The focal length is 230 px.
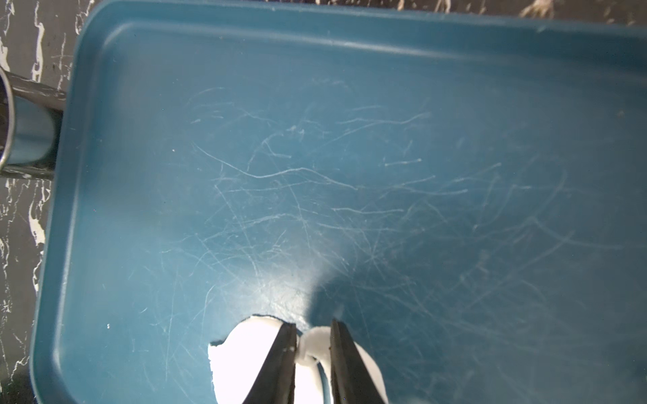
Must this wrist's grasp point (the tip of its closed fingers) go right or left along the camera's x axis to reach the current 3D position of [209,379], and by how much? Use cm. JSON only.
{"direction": "left", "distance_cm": 5.9}

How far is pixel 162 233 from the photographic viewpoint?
0.138 meters

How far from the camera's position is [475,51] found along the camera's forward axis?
90 millimetres

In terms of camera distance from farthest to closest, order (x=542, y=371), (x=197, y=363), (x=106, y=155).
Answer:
(x=106, y=155), (x=197, y=363), (x=542, y=371)

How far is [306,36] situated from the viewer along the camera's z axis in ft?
0.364

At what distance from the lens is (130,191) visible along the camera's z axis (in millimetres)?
147

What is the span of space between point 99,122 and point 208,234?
0.384 ft

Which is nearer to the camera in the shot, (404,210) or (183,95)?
(404,210)

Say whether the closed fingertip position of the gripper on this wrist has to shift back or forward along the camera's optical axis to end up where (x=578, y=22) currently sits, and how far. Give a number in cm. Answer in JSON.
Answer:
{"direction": "back", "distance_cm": 1.7}

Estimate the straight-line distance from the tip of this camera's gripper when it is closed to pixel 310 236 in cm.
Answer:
3.9

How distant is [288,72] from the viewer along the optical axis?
114 millimetres

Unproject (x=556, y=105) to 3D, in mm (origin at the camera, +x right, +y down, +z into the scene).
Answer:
(89, -34, 83)

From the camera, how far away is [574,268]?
81 mm

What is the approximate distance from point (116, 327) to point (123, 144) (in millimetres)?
114

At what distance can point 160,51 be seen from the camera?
13.9 centimetres

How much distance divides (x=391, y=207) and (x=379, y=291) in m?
0.035

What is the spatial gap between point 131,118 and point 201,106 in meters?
0.057

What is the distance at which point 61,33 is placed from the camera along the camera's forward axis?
0.175 metres

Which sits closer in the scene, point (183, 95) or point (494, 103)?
point (494, 103)

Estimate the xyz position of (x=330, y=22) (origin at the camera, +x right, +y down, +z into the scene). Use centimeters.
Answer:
(0.8, -7.9, 10.5)

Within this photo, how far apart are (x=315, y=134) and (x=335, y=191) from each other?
1.09 inches

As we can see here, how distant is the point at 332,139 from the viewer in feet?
0.351

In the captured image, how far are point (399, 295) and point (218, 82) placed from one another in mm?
137

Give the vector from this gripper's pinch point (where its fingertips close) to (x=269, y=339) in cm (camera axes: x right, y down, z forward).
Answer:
(-2.2, 1.1, 1.6)

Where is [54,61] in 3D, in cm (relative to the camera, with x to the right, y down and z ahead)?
(-20.4, -10.5, 17.8)

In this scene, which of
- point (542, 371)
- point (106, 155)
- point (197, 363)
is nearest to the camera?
point (542, 371)
